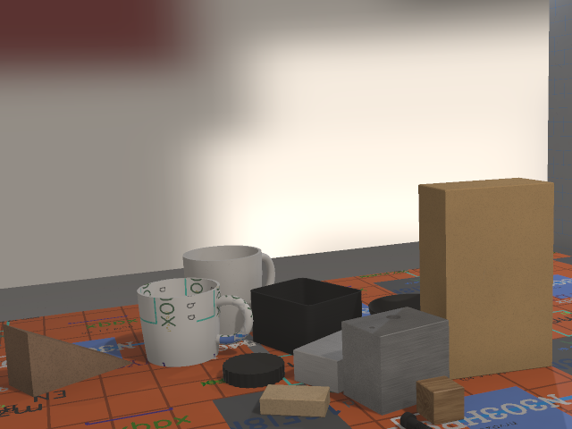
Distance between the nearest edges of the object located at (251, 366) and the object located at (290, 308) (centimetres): 3.4
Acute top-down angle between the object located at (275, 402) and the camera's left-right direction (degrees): 11
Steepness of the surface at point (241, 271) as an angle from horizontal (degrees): 88
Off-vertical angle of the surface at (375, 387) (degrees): 0
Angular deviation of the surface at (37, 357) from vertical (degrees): 0
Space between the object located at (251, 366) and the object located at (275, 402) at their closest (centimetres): 3.1
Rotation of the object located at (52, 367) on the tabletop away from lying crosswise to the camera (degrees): 47
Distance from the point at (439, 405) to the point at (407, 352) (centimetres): 5.1
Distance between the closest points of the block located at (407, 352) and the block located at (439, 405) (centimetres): 1.2
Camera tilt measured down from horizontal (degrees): 8
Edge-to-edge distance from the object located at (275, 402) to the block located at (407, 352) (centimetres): 2.0
